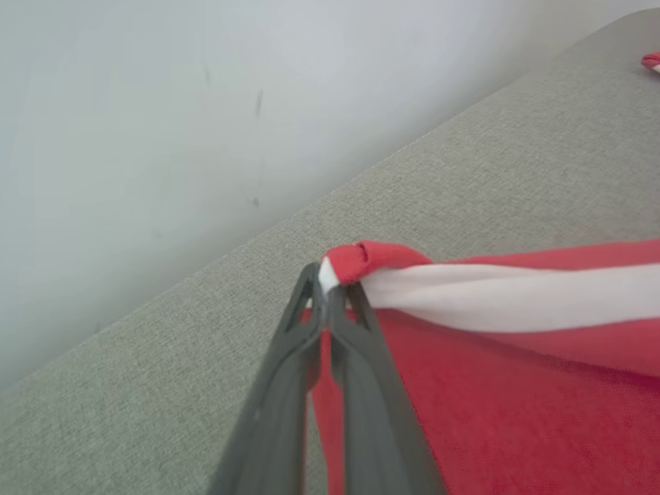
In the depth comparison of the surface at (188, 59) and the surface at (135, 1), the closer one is the surface at (135, 1).
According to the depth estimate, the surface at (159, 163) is 12.3 inches from the camera.
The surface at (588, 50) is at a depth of 15.2 inches.
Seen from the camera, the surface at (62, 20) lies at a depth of 8.8 inches.
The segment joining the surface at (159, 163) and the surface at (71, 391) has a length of 7.9 inches.
